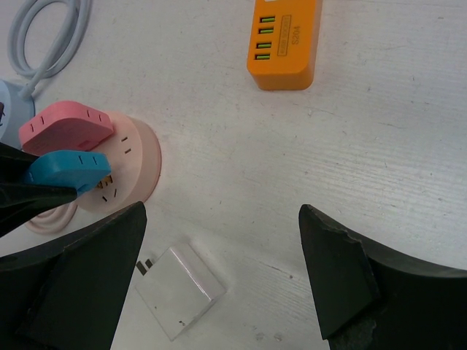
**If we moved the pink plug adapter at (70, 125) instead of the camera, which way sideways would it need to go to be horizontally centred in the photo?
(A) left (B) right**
B

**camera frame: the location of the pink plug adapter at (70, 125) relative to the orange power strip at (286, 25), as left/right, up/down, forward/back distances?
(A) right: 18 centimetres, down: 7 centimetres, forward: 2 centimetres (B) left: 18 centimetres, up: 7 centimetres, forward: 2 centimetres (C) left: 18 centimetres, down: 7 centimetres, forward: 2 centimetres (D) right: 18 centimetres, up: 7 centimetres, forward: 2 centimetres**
C

